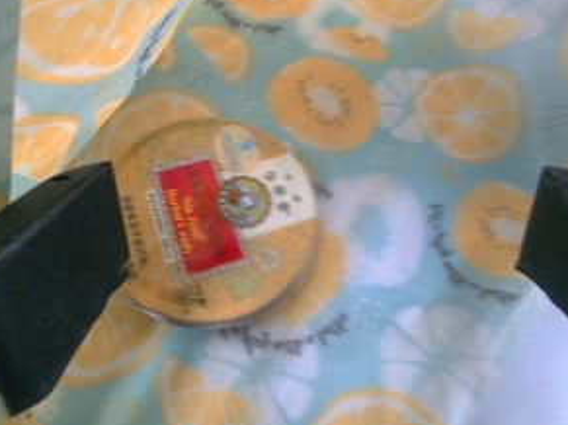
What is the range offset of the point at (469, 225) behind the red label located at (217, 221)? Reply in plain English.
Approximately 0.034m.

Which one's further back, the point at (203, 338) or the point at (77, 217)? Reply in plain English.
I think the point at (203, 338).

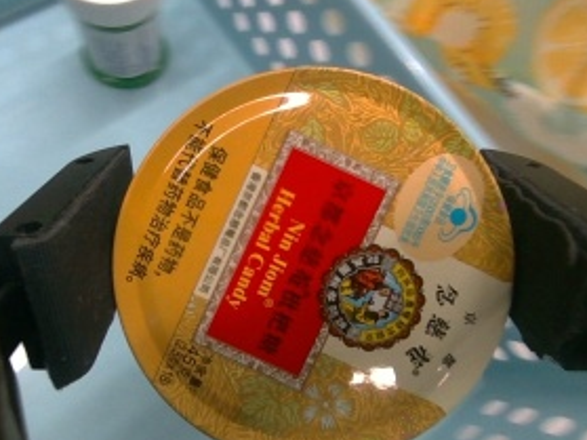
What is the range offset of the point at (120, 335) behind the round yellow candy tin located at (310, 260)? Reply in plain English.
Approximately 0.107m.

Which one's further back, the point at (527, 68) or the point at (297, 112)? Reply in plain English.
I think the point at (527, 68).

